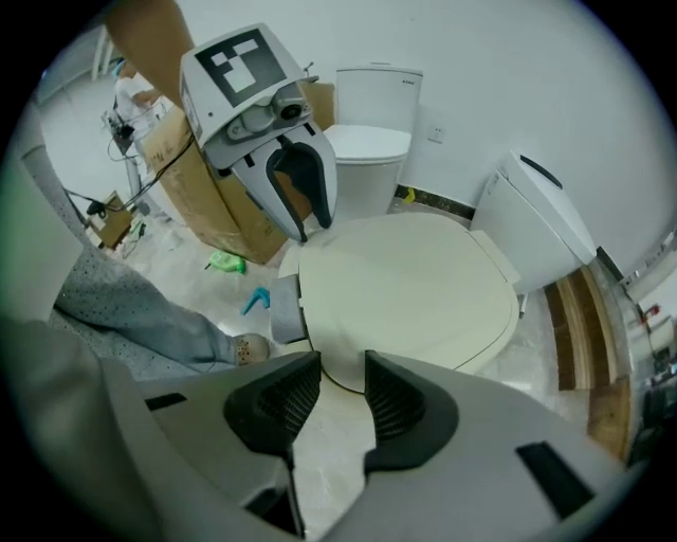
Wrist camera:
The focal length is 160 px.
Along the viewing direction, how far away is pixel (352, 362), in cm? Answer in a sentence.
Pixel (352, 362) lies at roughly 11.3cm from the camera.
Along the viewing direction, how far away is pixel (257, 359), in cm? Answer in a sentence.
Pixel (257, 359) lies at roughly 43.4cm from the camera.
Along the viewing direction, how far away is pixel (479, 235), in cm? Answer in a sentence.
Pixel (479, 235) lies at roughly 19.6cm from the camera.
Along the viewing direction, how far away is pixel (452, 323), in cm? Answer in a sentence.
Pixel (452, 323) lies at roughly 12.5cm from the camera.
